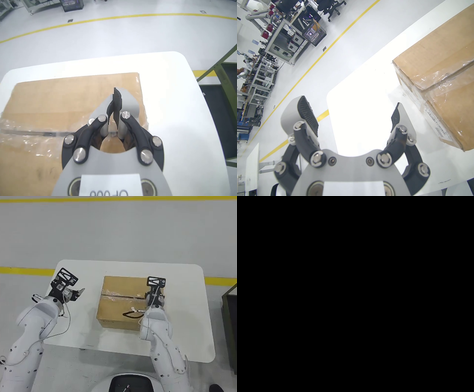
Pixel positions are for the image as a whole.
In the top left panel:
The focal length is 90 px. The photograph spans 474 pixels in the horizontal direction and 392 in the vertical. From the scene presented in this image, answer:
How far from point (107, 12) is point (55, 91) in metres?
2.418

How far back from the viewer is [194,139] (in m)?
0.265

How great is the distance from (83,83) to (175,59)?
1.417ft

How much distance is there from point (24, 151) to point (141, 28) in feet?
6.542

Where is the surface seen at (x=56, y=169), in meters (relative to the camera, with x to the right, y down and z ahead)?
(-0.094, 0.118, 0.132)

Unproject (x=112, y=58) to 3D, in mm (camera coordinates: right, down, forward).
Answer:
(-14, -181, 433)

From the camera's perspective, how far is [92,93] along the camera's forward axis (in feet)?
0.587

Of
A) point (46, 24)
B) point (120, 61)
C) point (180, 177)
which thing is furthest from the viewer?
point (46, 24)

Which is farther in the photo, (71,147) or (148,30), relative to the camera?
(148,30)

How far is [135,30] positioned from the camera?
4.958ft

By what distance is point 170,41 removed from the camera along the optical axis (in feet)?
4.432

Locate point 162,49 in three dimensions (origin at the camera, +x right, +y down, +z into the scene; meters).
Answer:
(0.705, -0.690, 1.294)

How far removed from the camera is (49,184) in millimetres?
124

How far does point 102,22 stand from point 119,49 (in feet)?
2.801

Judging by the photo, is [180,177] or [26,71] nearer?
[180,177]

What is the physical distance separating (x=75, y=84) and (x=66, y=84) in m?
0.022

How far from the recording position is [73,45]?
4.769ft

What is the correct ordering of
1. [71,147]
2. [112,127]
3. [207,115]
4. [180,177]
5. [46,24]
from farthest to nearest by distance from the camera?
[46,24]
[207,115]
[180,177]
[112,127]
[71,147]

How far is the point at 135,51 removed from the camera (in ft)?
4.270

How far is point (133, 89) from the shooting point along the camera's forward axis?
174 millimetres

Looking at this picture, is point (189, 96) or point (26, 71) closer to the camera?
point (189, 96)

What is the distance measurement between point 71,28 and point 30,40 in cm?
86.5

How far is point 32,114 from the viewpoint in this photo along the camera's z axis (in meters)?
0.171
